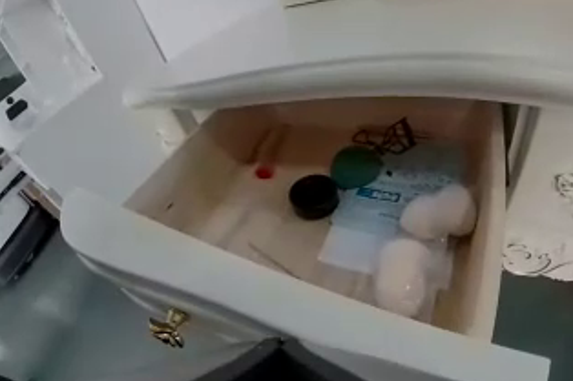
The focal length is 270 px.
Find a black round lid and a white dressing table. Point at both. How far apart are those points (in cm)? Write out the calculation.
Black round lid: pixel (314, 195), depth ≈ 27.7 cm
White dressing table: pixel (480, 24), depth ≈ 16.6 cm
Gap in the image plane ≈ 18.4 cm
Depth gap = 27.7 - 16.6 = 11.1 cm
Straight-line distance = √(gap in the image plane² + depth gap²) = √(18.4² + 11.1²) = 21.5 cm
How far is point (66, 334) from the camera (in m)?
1.235
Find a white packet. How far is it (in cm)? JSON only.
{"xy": [387, 206], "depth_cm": 24.7}
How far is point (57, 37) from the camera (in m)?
1.013
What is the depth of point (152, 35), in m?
0.833
